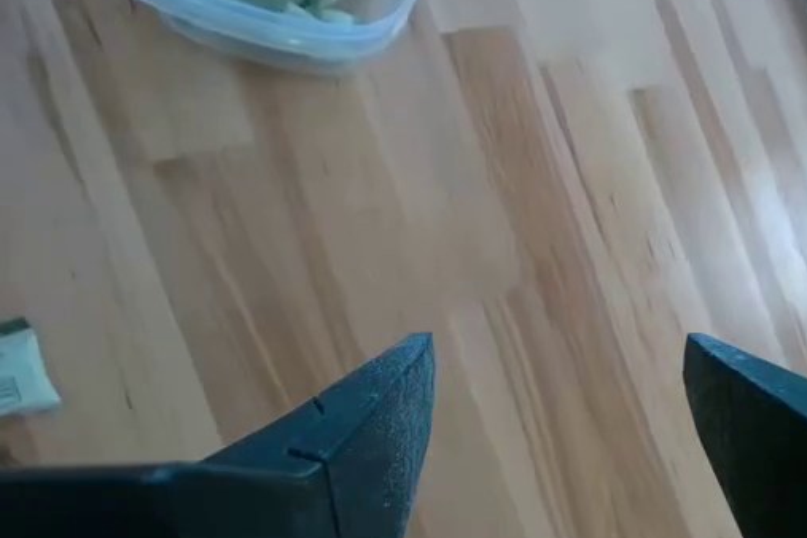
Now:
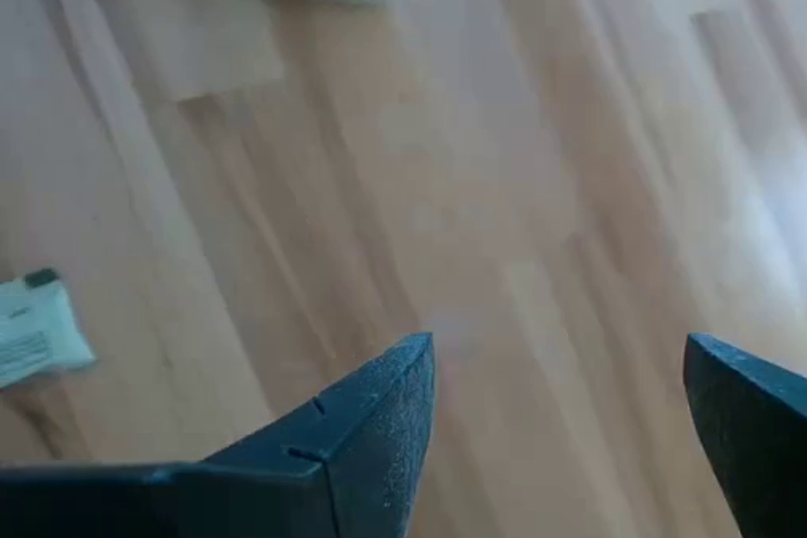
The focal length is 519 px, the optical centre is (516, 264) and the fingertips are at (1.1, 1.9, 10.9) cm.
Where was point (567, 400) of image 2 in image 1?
[500, 436]
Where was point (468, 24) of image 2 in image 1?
[425, 97]
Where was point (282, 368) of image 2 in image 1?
[239, 410]
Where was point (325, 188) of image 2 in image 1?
[286, 244]
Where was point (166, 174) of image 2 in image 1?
[138, 230]
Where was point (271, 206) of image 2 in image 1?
[235, 260]
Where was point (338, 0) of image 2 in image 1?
[306, 73]
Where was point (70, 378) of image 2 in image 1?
[36, 419]
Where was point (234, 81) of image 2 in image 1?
[207, 145]
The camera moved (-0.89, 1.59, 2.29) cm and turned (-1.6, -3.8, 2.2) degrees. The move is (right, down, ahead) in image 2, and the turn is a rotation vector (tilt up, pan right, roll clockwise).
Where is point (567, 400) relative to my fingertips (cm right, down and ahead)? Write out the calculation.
Match in image 1: (500, 436)
Lens distortion: small
Corrected for the turn = (500, 436) rotated by (1.6, 3.8, -2.2) degrees = (541, 420)
Parallax in x = 541 - 567 = -26 px
Pixels from centre = 541 - 516 = 25 px
Depth = (focal length * move right - pixels from centre * move ahead) / parallax = (519 * (-0.89) - 25 * 2.29) / (-26) = (-461.91 - 57.25) / (-26) = -519.16 / (-26) = 20.0 cm
Right of the camera = (x - centre x) * depth / focal length = (567 - 516) * 20.0 / 519 = 2.0 cm
Down from the camera = (y - centre y) * depth / focal length = (400 - 264) * 20.0 / 519 = 5.2 cm
From the fingertips = (right, down, depth) - fingertips = (2.0, 5.2, 20.0) - (1.1, 1.9, 10.9) = (0.9, 3.3, 9.1) cm
Would closing now pinch that exact spot? no
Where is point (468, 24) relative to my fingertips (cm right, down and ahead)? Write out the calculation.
Match in image 1: (425, 97)
Lens distortion: small
Corrected for the turn = (425, 97) rotated by (1.6, 3.8, -2.2) degrees = (453, 86)
Parallax in y = 86 - 24 = 62 px
Pixels from centre = 86 - 264 = -178 px
Depth = (focal length * move down - pixels from centre * move ahead) / parallax = (519 * 1.59 - (-178) * 2.29) / 62 = (825.21 - (-407.62)) / 62 = 1232.83 / 62 = 19.9 cm
Right of the camera = (x - centre x) * depth / focal length = (468 - 516) * 19.9 / 519 = -1.8 cm
Down from the camera = (y - centre y) * depth / focal length = (24 - 264) * 19.9 / 519 = -9.2 cm
From the fingertips = (right, down, depth) - fingertips = (-1.8, -9.2, 19.9) - (1.1, 1.9, 10.9) = (-2.9, -11.1, 9.0) cm
Would closing now pinch that exact spot? no
